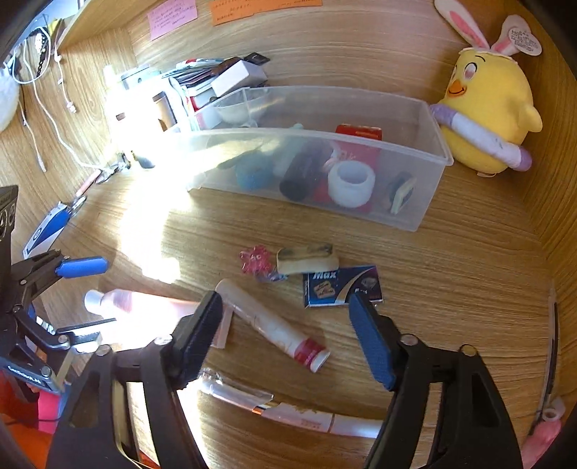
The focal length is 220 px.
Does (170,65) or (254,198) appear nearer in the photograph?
(254,198)

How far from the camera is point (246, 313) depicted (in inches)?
5.11

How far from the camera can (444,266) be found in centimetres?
14.0

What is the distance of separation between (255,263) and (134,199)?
23.3 cm

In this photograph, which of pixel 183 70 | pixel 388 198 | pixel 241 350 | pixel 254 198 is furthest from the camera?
pixel 183 70

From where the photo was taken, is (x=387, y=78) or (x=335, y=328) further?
(x=387, y=78)

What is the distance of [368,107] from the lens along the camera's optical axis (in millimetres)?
228

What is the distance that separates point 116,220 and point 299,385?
0.29 m

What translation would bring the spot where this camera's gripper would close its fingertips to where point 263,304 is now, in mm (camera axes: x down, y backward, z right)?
(7, -16, -15)

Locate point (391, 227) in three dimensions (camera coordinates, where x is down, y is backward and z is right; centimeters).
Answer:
(-1.0, -17.1, 9.0)

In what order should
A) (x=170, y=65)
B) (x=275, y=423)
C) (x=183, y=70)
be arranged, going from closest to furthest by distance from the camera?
(x=275, y=423) → (x=183, y=70) → (x=170, y=65)

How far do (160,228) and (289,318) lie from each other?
167mm

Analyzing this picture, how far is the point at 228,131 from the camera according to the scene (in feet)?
0.53

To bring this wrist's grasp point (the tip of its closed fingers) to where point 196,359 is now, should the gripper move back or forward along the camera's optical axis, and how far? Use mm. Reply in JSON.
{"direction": "back", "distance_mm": 57}

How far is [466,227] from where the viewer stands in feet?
0.52

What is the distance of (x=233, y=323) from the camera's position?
0.454ft

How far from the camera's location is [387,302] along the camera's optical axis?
0.13 metres

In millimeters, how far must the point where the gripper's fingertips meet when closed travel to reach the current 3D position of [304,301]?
18

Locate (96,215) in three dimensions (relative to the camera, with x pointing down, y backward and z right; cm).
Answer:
(-4.0, -26.6, -30.6)

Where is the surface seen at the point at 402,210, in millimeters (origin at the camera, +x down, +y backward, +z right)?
(-22, -154, 91)

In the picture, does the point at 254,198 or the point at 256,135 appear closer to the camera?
the point at 256,135

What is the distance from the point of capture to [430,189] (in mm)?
127

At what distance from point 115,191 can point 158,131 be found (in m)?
0.14

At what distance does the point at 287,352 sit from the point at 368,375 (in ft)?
0.16

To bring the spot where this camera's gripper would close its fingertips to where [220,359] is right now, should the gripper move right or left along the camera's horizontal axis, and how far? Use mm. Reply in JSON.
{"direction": "left", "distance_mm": 41}

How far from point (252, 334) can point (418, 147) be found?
263 millimetres

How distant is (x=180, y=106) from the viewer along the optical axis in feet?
0.99
